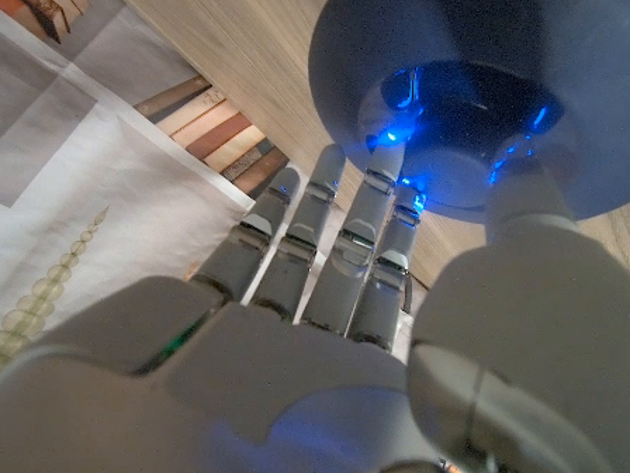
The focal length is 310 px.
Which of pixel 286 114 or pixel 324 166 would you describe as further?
pixel 286 114

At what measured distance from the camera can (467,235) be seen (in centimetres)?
39.7

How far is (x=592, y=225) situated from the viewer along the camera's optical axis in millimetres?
266

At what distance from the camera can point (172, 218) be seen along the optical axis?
421 mm

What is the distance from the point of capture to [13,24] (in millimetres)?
337

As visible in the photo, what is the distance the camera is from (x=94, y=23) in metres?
0.367

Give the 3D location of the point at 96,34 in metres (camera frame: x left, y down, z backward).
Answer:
(0.231, -0.198, -0.368)

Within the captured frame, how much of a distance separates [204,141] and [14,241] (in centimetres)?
21.7

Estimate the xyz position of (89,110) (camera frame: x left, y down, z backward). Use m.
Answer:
(0.240, -0.124, -0.368)

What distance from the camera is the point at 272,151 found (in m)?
0.485

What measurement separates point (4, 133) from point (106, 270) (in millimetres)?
150

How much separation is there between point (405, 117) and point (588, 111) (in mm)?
62

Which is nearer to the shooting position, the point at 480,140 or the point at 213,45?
the point at 480,140

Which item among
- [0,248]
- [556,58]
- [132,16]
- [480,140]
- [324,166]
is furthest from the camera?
[132,16]

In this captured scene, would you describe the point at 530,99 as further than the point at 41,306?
No

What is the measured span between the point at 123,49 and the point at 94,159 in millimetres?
118

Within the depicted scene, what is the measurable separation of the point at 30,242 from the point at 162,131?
0.568 ft

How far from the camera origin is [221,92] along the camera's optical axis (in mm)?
427

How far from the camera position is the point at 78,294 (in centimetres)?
37.8

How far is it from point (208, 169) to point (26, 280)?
0.717ft

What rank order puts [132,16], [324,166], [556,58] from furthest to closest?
[132,16] → [324,166] → [556,58]

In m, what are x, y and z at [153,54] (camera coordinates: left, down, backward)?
(0.186, -0.196, -0.397)

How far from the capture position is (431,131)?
123 millimetres
